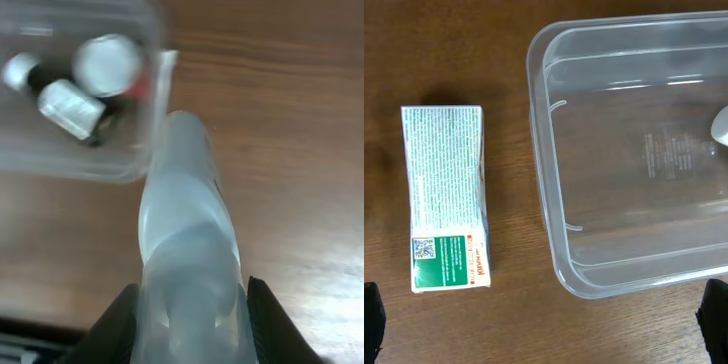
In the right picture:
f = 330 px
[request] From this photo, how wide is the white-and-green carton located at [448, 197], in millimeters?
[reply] 47mm
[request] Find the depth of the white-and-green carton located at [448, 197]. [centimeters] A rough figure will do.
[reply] 21cm
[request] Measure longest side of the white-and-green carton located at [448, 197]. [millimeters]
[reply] 118mm
